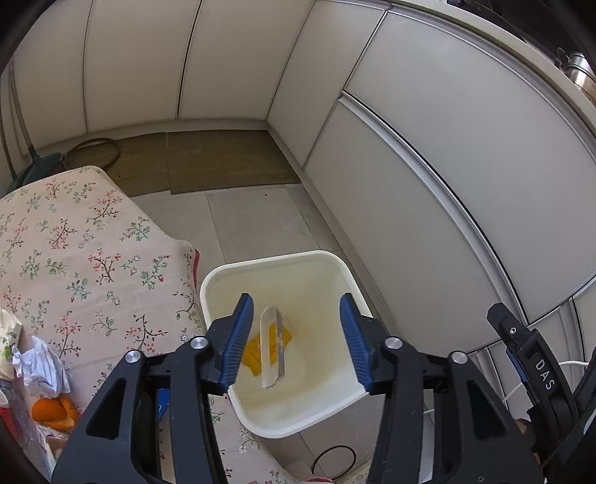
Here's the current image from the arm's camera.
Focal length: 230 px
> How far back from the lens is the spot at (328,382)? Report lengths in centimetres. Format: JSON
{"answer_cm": 39.1}
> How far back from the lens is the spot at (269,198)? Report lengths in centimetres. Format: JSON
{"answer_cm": 78.8}
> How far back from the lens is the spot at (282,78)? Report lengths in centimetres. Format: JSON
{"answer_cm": 78.5}
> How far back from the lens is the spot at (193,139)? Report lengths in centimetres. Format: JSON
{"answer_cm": 83.6}
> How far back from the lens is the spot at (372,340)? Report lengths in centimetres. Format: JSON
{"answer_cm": 8.2}
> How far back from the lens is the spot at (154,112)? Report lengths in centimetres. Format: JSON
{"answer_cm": 66.7}
